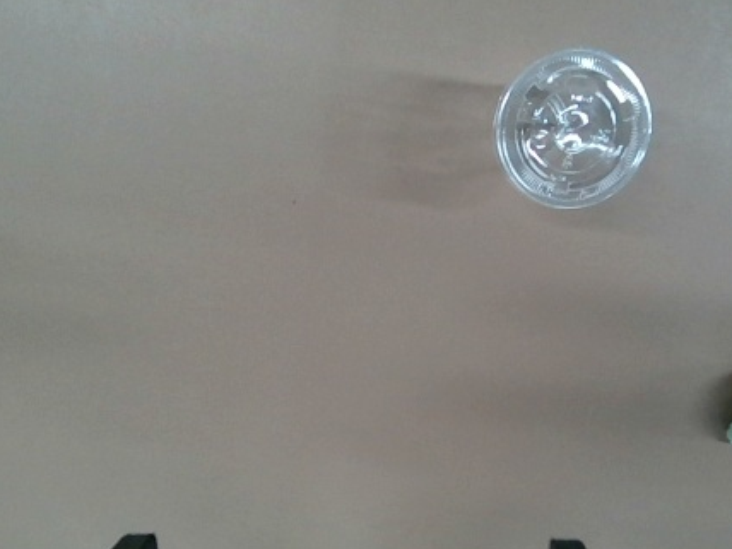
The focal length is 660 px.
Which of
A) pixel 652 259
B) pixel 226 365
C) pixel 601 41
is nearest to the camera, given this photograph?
pixel 601 41

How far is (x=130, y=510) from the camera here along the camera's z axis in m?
0.656

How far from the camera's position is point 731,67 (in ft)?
1.751

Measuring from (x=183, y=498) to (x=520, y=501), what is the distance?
0.333 m

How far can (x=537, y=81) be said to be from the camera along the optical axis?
411 mm

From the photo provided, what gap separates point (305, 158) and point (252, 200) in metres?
0.059

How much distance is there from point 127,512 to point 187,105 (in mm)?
398

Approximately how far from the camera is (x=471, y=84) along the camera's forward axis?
1.794ft

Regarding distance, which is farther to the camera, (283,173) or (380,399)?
(380,399)

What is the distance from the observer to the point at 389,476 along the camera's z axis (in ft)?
2.086

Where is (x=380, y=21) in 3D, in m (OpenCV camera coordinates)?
(0.012, -0.201, 0.539)

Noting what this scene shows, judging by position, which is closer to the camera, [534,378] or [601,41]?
[601,41]

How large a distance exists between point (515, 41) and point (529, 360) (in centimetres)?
27.6

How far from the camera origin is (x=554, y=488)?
2.074ft

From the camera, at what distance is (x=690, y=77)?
1.763 ft

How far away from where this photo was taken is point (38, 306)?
0.608m

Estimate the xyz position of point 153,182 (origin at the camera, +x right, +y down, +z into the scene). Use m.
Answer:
(-0.180, -0.078, 0.577)

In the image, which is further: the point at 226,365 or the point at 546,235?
the point at 226,365

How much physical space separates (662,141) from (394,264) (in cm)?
25.0

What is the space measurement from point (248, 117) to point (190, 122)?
1.91 inches

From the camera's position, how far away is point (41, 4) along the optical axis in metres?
0.547

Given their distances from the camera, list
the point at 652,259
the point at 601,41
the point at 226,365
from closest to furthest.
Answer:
the point at 601,41 < the point at 652,259 < the point at 226,365

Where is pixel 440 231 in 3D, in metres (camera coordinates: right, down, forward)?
(0.065, -0.037, 0.577)
